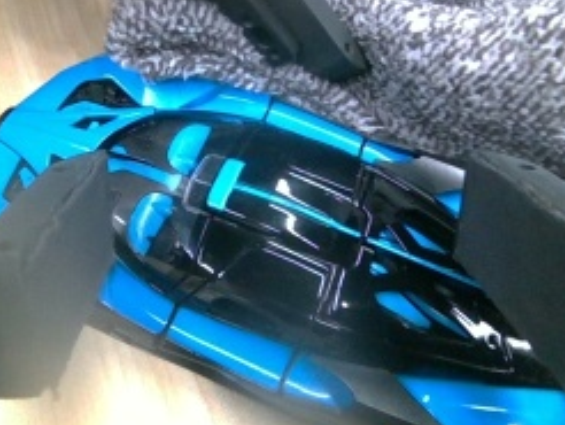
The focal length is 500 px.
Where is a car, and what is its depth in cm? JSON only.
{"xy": [290, 283], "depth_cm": 8.6}
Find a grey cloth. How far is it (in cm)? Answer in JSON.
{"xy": [515, 10], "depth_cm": 10.9}
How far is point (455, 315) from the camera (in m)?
0.084
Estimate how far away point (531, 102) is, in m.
0.105
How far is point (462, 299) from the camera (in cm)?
8.5
